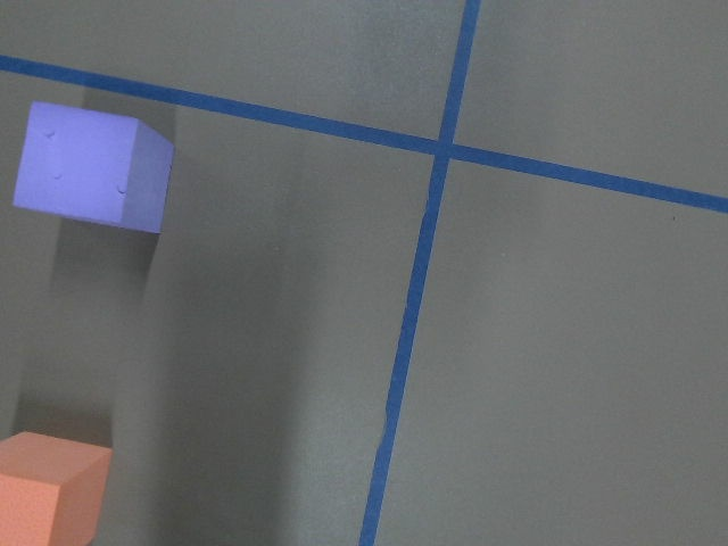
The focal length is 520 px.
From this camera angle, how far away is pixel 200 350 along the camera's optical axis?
35.5 centimetres

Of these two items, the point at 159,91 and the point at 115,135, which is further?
the point at 159,91

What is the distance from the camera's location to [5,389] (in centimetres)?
35.1

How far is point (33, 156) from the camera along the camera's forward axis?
29.4cm

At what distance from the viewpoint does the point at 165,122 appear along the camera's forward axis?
357 millimetres

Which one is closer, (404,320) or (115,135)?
(115,135)

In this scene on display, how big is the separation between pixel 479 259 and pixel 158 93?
9.70 inches

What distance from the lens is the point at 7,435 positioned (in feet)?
1.151

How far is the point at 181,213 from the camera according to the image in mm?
356

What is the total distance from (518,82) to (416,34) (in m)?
0.077

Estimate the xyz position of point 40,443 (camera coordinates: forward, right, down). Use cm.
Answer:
(33.8, -20.9, 11.1)

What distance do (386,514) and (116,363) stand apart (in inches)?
8.23

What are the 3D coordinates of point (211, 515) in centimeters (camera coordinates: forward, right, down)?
(35.4, -10.3, 16.5)

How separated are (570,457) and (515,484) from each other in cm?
4.2

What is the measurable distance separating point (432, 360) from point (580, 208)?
146mm

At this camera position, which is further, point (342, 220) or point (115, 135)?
point (342, 220)

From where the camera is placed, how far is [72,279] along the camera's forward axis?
0.353 metres

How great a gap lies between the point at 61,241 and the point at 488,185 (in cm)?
29.2

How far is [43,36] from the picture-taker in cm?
35.5

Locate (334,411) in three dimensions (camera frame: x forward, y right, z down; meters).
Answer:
(0.357, -0.020, 0.095)

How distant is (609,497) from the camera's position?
360 millimetres
